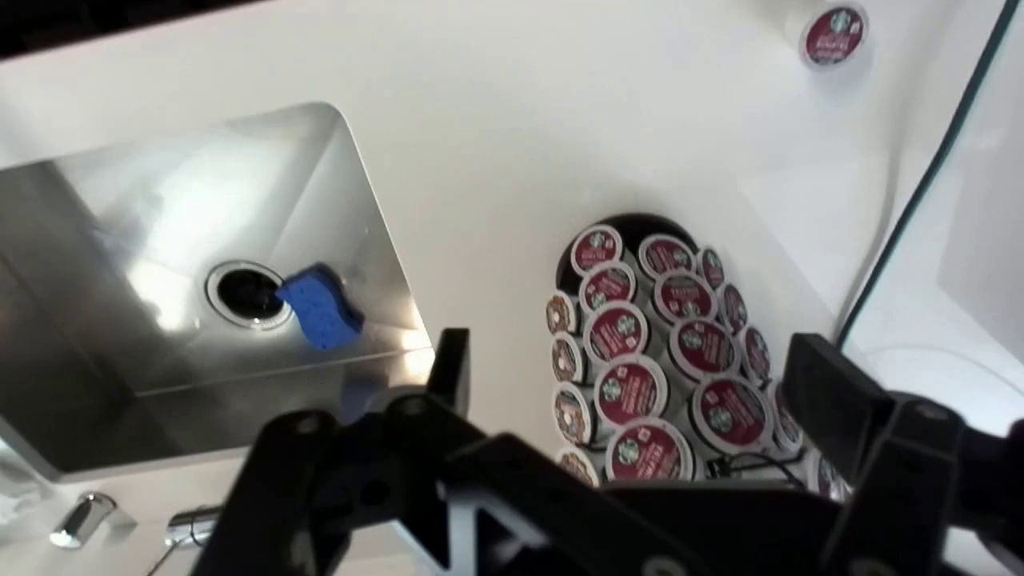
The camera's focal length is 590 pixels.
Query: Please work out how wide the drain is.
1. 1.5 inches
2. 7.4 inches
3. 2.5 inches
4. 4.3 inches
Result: 4
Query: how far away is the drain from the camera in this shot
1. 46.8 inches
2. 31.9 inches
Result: 2
